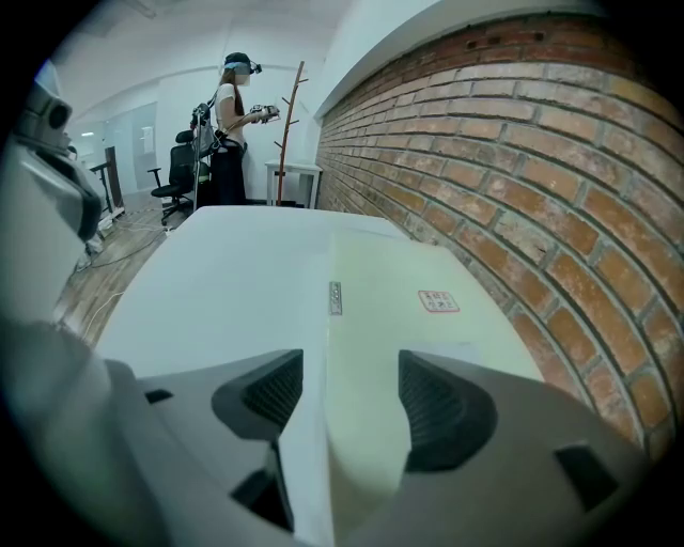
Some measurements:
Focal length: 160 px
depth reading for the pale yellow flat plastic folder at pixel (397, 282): 14.2 centimeters
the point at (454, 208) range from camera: 32.2 centimeters
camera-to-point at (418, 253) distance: 19.0 centimeters
